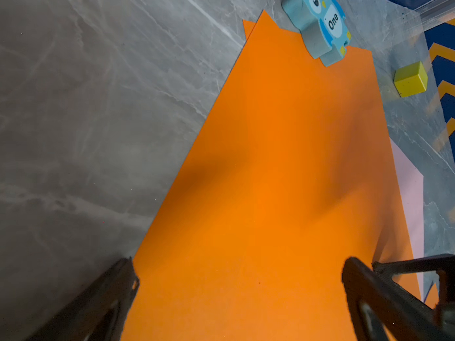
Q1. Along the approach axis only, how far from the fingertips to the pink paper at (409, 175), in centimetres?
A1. around 19.1 cm

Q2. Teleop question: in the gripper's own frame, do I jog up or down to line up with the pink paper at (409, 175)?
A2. down

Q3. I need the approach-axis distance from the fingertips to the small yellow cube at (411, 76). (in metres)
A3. around 0.243 m

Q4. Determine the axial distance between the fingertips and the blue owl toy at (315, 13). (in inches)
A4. around 5.8 in

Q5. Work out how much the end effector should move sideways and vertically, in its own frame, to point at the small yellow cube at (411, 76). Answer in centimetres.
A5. right 23.3 cm; up 3.2 cm

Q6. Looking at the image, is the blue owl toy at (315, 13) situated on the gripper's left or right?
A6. right

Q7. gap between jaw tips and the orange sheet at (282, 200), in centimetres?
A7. around 7.1 cm

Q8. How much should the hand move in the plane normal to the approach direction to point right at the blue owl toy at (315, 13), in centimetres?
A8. right 6.3 cm; up 9.8 cm

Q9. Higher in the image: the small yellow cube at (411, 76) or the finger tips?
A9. the small yellow cube at (411, 76)

